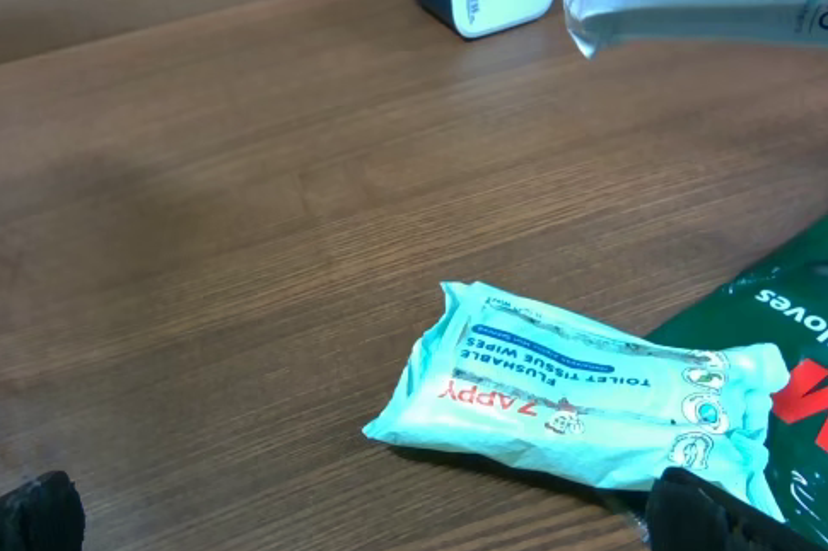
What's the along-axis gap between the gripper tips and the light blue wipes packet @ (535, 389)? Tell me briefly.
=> Roughly 8.1cm ahead of the tips.
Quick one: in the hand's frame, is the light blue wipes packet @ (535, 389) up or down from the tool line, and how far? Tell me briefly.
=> It's 3.3cm down.
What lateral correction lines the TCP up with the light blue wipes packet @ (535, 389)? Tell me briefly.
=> 5.5cm right, more or less.
